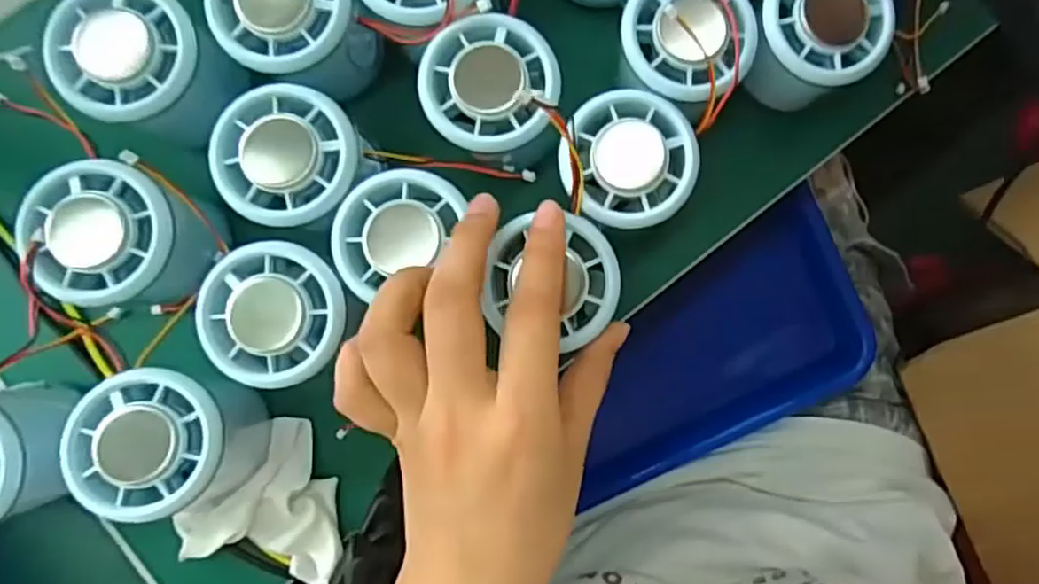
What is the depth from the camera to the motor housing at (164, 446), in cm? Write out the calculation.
Opposite edges: (60, 443), (268, 443)
Physical size parallel to the image plane ~ 8.7 cm
Apparent size = 268 - 60 = 208 px
Focal length ~ 680 px
Distance from the camera = focal length * physical size / apparent size = 680 * 8.7 / 208 = 28.4 cm
